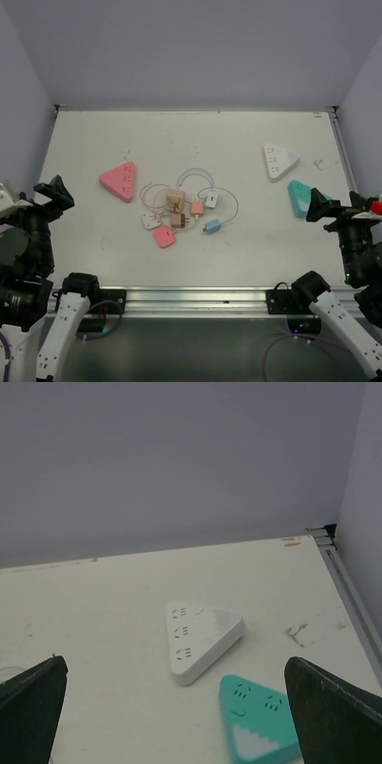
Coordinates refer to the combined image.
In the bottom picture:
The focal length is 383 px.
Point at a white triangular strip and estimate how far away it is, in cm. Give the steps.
Location: (200, 639)
Edges: (168, 643), (233, 643)
Span in the image = 233 - 168 = 65 px
Real span ≈ 9.6 cm
Distance = focal length * real span / span in the image = 383 * 9.6 / 65 = 56.6 cm
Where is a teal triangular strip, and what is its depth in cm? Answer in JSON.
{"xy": [259, 725], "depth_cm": 45.0}
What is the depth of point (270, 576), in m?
0.689
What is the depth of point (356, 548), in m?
0.700
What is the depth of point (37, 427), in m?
0.646
